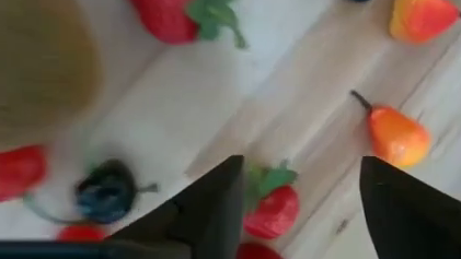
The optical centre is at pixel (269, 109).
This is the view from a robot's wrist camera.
### Could you estimate how far the kiwi is from the gripper's fingertips in each direction? Please give signed x, y, z in inches, where the axes are x right, y down, z forward.
(-3.0, -1.2, -0.8)

